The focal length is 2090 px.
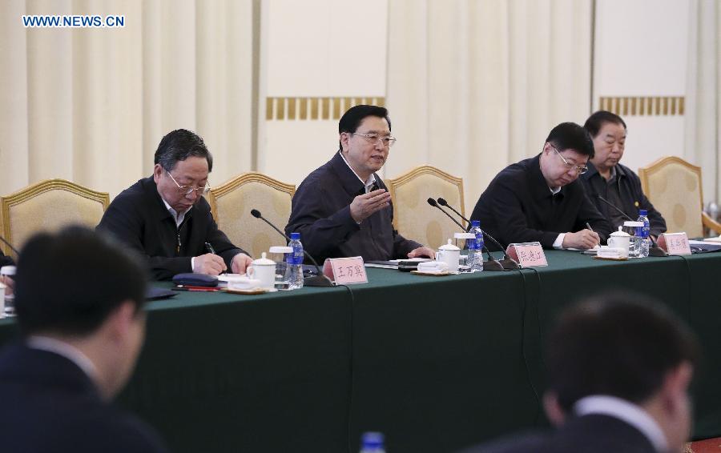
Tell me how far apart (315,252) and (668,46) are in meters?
7.57

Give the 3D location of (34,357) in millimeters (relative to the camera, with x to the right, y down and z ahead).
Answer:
(-341, 137, 2186)

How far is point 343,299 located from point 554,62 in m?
7.59

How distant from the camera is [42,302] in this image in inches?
89.5

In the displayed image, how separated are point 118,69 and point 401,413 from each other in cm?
416

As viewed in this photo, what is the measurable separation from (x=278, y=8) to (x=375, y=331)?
516cm

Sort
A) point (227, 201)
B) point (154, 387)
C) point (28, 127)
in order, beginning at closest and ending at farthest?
point (154, 387) → point (227, 201) → point (28, 127)

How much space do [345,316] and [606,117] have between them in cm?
427

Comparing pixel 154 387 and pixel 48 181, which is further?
pixel 48 181

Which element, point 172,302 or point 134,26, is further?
point 134,26

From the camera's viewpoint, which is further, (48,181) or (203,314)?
(48,181)

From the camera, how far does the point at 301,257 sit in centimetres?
584

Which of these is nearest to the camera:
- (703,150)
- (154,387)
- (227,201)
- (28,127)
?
(154,387)

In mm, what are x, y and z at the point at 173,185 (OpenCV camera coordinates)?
(-575, -127, 6416)

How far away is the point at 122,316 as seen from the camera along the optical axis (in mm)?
2343

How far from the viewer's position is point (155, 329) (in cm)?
485

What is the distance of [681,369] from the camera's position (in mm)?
2071

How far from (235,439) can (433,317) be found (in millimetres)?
1069

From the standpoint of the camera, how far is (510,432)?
6408mm

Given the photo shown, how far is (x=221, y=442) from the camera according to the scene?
16.6 feet

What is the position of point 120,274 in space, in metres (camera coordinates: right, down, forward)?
(-0.27, 0.05, 2.30)

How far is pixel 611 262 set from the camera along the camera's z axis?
7110 millimetres

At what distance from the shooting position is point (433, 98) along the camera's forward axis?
39.5ft
